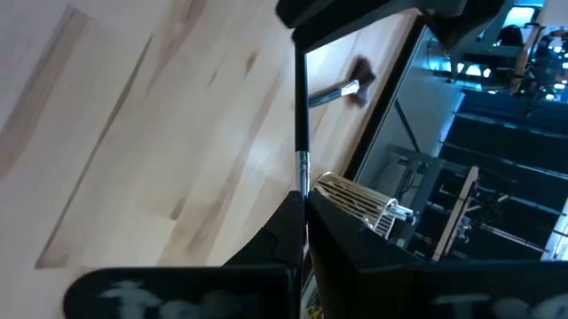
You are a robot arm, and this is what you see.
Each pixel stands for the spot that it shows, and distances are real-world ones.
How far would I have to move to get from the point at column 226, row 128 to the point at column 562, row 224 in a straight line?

5107 mm

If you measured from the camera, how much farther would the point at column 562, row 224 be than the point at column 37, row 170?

Just about 3527 mm.

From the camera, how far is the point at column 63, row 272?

The camera is 196 mm from the point at column 63, row 272.

